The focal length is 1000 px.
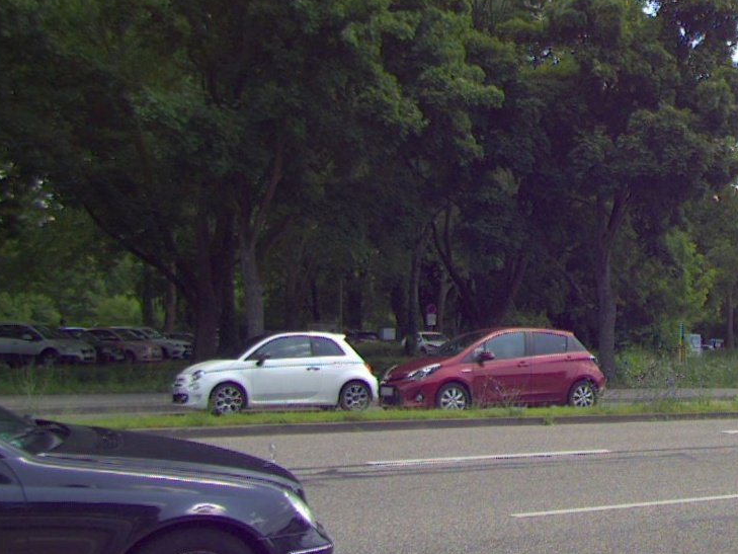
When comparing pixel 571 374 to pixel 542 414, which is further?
pixel 571 374

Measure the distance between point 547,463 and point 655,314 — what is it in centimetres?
4262

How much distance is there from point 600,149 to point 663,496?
19.2 meters

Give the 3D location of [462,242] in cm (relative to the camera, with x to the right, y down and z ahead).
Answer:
(254, -90, 2681)

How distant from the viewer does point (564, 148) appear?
1032 inches

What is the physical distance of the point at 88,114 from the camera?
27188 mm

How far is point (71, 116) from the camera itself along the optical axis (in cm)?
2884

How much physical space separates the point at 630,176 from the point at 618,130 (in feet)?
13.0

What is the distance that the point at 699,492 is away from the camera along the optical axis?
8.11 meters

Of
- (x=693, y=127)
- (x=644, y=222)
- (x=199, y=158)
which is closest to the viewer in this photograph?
(x=199, y=158)

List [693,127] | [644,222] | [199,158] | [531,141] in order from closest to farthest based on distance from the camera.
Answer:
[199,158] < [693,127] < [531,141] < [644,222]

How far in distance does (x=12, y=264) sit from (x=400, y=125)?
3916 centimetres

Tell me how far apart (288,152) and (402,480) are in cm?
1515

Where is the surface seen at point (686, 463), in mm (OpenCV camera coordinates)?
(3262, 1844, 9834)

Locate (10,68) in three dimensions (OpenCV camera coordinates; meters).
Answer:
(-8.14, -4.65, 25.84)

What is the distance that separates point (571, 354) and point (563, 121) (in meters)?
13.6

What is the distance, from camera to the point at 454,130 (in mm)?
25570

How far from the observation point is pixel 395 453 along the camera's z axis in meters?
10.7

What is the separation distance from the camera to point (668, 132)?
24.7 m

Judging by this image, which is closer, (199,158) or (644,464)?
(644,464)

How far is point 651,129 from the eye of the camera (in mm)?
24580

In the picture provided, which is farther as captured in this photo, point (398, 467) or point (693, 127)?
point (693, 127)

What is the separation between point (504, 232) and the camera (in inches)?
1142
